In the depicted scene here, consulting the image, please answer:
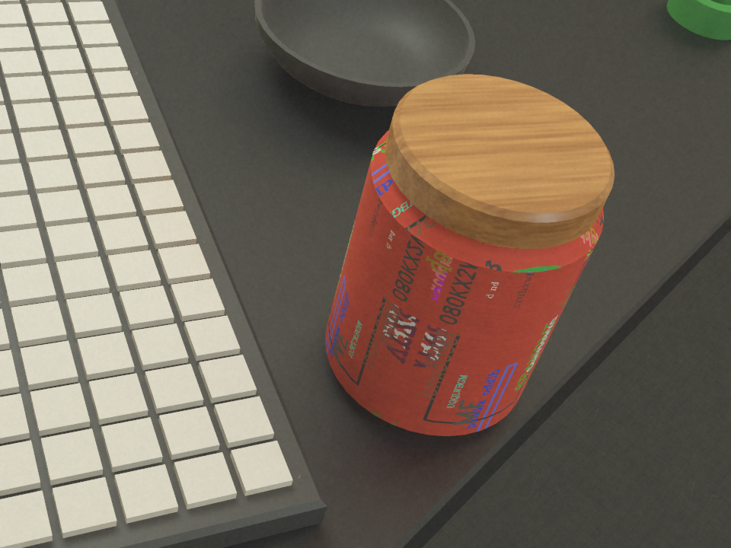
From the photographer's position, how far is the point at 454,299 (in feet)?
1.08

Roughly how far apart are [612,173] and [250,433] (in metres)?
0.15

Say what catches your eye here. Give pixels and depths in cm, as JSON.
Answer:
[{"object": "bowl", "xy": [365, 45], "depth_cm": 55.2}]

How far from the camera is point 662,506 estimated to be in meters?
1.55

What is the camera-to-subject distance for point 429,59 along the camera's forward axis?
0.55 metres

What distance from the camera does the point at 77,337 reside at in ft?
1.20

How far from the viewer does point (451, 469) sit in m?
0.38

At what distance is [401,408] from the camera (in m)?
0.37

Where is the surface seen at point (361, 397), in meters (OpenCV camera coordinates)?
(-0.002, 0.045, 0.377)

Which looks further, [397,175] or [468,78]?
[468,78]

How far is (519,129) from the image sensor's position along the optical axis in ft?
1.11

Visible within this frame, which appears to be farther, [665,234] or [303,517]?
[665,234]

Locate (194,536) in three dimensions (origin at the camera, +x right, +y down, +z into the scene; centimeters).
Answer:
(-5.3, 8.1, 32.2)

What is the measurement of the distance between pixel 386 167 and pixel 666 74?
325mm

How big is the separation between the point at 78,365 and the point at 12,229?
70 millimetres

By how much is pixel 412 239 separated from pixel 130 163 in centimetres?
15.9

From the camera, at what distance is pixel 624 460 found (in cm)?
160.0

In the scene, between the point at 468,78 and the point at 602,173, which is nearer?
the point at 602,173
